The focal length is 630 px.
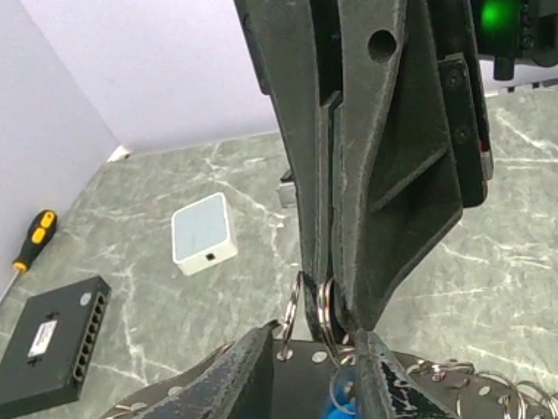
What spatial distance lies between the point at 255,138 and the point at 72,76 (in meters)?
0.314

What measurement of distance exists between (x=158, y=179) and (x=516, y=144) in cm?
49.2

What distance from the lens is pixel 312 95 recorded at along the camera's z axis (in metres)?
0.178

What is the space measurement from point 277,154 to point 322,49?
65.7 centimetres

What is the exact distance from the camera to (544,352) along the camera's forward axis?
458 millimetres

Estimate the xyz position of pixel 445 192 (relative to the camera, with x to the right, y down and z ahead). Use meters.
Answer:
(0.054, -0.005, 0.202)

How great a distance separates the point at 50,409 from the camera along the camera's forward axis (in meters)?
0.640

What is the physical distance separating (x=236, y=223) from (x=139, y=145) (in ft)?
1.222

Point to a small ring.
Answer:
(292,311)

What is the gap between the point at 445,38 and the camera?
196mm

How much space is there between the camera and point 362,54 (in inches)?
6.77

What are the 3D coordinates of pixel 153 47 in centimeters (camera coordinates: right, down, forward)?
(-17.2, -22.3, 92.5)

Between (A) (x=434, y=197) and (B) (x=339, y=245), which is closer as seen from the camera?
(B) (x=339, y=245)

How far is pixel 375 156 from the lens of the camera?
170 mm

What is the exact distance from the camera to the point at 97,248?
841 mm

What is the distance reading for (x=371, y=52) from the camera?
174mm

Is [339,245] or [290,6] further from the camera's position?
[290,6]

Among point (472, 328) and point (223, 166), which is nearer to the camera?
point (472, 328)
